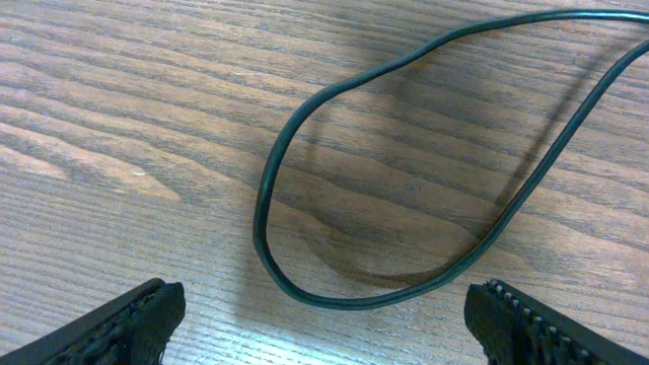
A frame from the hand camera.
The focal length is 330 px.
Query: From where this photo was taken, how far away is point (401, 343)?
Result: 14.1 centimeters
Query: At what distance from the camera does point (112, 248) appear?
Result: 15.5 centimeters
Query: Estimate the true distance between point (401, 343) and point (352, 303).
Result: 2.7 centimeters
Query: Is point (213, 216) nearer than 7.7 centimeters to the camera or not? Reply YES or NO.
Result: NO
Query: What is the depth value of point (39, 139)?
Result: 16.6 centimeters
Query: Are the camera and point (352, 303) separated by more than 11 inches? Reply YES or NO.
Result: NO
